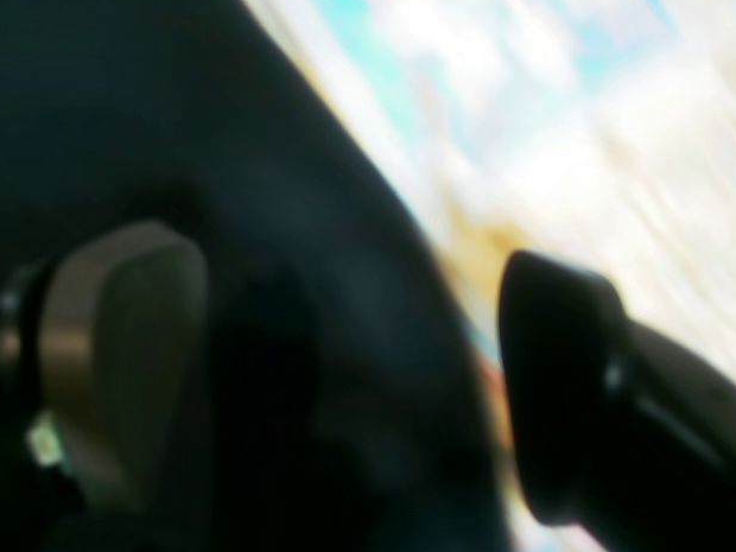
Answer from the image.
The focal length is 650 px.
Q1. Depth estimate for the point at 233,69, please.
A1. Approx. 16.6 cm.

Q2. What distance separates the point at 482,467 from the point at 693,110?
A2. Approx. 10.0 cm.

Q3. What's the distance to the point at 492,32 from the camera position?
A3. Approx. 16.6 cm.

Q4. Depth reading at the point at 482,467?
A4. Approx. 16.3 cm.

